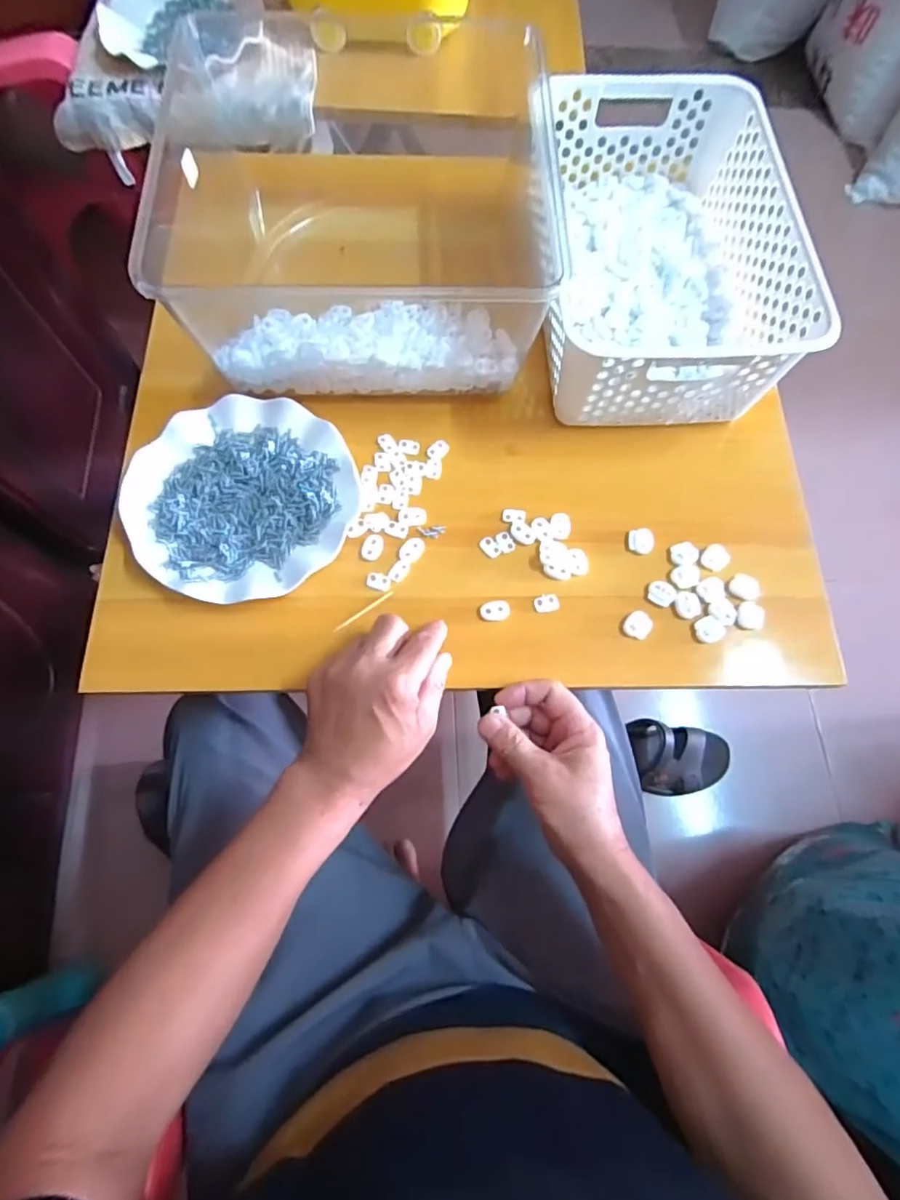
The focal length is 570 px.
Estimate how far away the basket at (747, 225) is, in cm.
51.6
